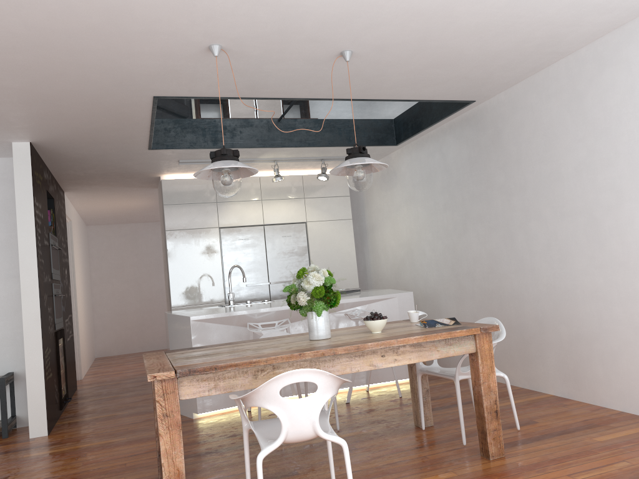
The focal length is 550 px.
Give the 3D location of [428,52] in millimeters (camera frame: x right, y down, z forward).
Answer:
(721, -1238, 3666)

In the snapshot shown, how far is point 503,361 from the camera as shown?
492cm

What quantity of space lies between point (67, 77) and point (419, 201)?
3823 millimetres

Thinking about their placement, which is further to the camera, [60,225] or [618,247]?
[60,225]

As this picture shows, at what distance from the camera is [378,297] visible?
527 cm

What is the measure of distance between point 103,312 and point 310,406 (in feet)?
29.8

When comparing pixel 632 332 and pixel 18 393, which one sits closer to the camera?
pixel 632 332

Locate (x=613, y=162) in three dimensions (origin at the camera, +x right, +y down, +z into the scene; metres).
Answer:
(1.95, -0.51, 3.66)

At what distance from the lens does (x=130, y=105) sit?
4130 mm

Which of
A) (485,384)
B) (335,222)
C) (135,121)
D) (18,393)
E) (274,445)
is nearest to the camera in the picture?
(274,445)

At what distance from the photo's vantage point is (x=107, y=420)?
500cm

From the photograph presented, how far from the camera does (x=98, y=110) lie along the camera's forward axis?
13.6 feet

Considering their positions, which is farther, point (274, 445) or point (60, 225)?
point (60, 225)

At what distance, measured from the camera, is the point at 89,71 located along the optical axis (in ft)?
11.3

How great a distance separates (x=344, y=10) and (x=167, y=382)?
211cm

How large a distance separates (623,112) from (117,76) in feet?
10.7

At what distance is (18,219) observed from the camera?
15.5ft

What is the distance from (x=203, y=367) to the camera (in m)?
2.58

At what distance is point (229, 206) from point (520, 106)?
12.0 ft

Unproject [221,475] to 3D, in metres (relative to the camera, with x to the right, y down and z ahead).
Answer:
(-0.57, 1.38, 3.24)

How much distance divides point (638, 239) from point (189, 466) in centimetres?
318

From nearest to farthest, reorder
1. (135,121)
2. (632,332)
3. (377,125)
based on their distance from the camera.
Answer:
(632,332), (135,121), (377,125)

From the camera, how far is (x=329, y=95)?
4.34m
